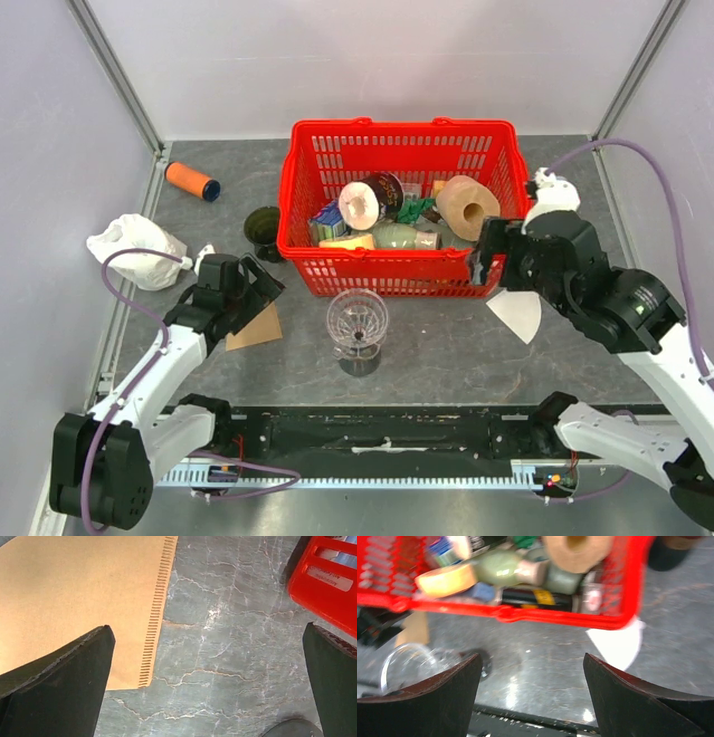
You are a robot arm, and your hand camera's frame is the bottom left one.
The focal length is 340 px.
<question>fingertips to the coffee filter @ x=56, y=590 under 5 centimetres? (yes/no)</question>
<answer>no</answer>
